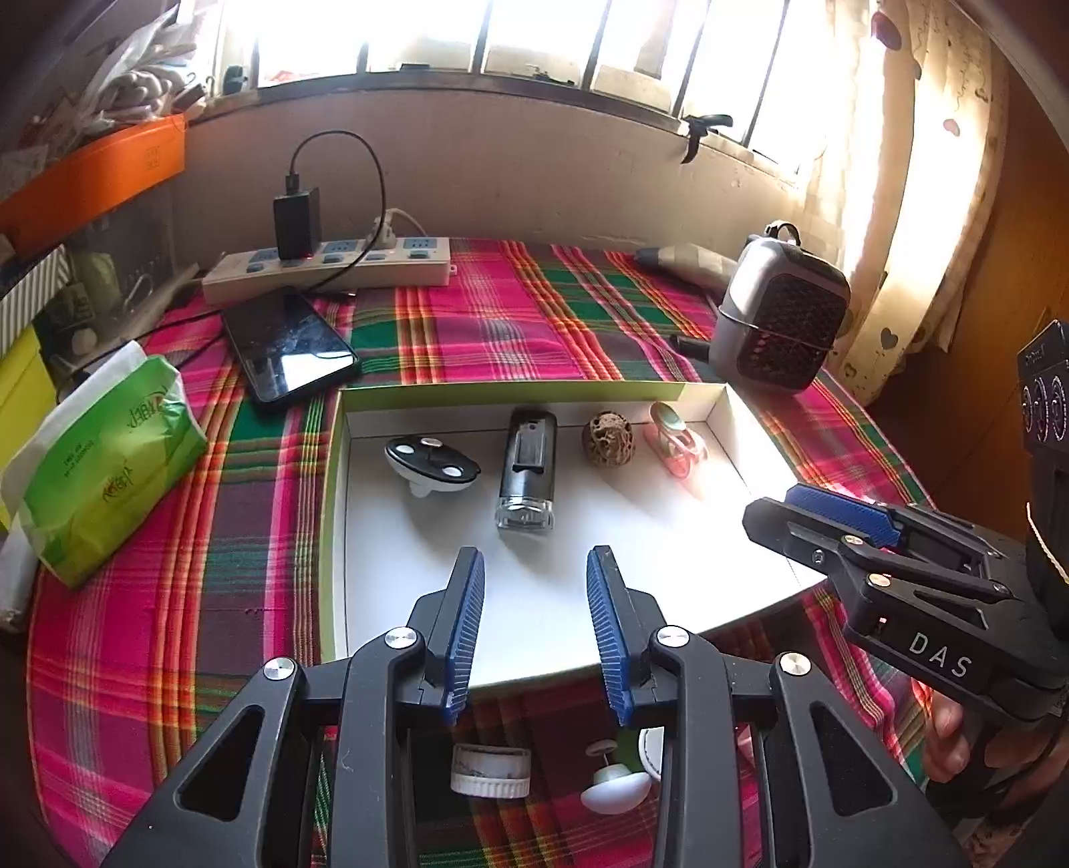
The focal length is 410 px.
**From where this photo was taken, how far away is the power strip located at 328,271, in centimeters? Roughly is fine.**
The depth is 31 cm.

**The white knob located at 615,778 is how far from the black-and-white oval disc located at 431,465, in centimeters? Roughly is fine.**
Just about 15 cm.

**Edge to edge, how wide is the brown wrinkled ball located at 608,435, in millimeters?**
Looks like 28 mm.

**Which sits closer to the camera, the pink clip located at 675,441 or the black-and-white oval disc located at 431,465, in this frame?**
the black-and-white oval disc

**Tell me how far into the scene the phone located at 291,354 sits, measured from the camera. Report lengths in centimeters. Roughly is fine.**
About 24 cm.

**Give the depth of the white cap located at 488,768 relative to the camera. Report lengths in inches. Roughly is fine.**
It's about 4 in away.

